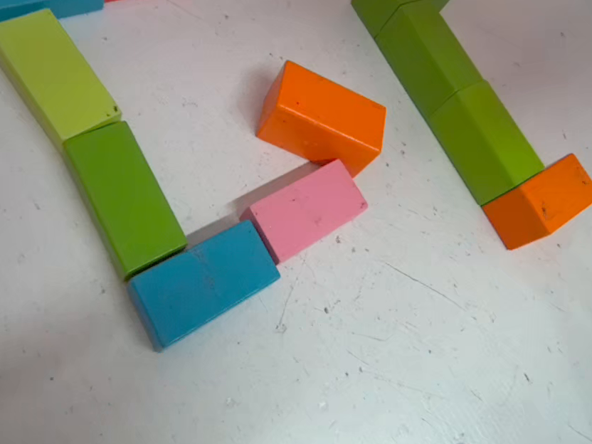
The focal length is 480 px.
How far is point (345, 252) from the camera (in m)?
0.25
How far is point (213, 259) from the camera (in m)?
0.20
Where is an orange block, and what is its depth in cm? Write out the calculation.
Location: (327, 124)
Edges: (267, 95), (381, 150)
Size in pixels = sqrt((381 - 267)^2 + (150 - 95)^2) = 127 px
Actual size: about 6.3 cm
Distance = focal length * actual size / size in pixels = 480 * 6.3 / 127 = 23.8 cm
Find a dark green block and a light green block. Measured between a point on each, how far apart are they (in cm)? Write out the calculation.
Dark green block: at (128, 204), depth: about 20.0 cm
Light green block: at (57, 82), depth: about 21.0 cm
Difference across the image: about 6.0 cm
Depth difference = 21.0 - 20.0 = 1.0 cm
Straight-line distance = sqrt(difference across the image^2 + depth difference^2) = sqrt(6.0^2 + 1.0^2) = 6.1 cm
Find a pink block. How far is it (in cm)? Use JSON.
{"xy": [317, 204], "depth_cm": 23.2}
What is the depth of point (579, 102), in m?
0.37
